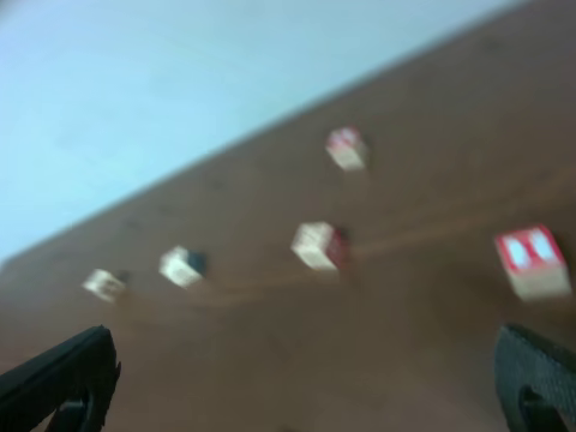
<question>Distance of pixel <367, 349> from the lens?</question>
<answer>28.6 centimeters</answer>
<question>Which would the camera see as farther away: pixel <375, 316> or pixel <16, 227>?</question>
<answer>pixel <16, 227></answer>
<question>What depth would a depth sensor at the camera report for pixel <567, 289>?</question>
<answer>23.8 centimeters</answer>
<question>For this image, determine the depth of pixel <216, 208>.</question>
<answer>56.0 centimeters</answer>
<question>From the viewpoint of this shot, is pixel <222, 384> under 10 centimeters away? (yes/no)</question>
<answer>no</answer>
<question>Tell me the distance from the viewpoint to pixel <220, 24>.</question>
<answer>58.0 centimeters</answer>
